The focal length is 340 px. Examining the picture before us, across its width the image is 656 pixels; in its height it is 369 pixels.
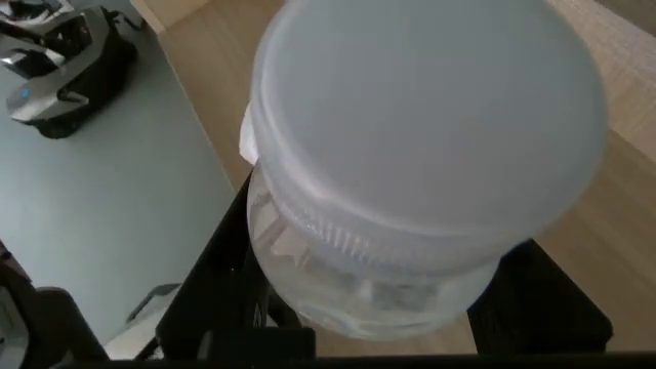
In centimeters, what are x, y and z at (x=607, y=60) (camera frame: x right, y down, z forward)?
(29.7, -13.1, 35.5)

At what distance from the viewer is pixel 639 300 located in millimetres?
356

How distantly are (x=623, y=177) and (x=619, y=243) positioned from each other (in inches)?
3.24

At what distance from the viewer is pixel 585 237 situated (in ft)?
1.28

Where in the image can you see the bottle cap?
[425,133]

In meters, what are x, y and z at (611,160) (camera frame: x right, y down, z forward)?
(0.350, -0.029, 0.412)

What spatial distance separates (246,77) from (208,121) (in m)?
0.11

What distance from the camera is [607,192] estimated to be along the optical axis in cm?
40.2

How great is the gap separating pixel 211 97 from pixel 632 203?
64.5 centimetres

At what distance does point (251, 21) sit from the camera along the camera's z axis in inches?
27.10

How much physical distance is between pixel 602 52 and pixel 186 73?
2.166ft

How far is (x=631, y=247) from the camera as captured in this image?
0.38 meters

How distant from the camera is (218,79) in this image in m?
0.64

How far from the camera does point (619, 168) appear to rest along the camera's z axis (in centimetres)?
40.8

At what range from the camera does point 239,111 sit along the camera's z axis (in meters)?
0.60
